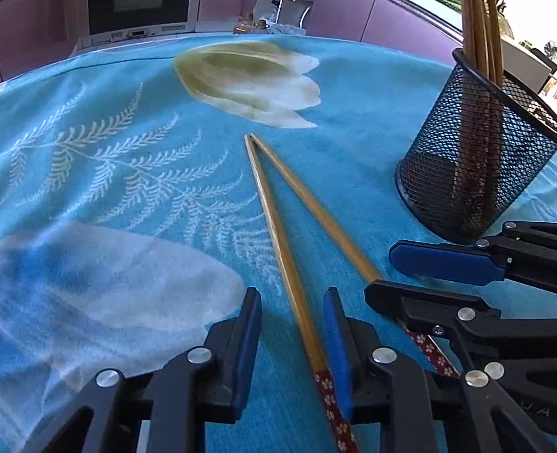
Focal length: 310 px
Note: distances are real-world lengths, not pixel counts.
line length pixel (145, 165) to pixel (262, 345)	11.3cm.
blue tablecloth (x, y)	(99, 207)
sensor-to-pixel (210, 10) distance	181.5cm.
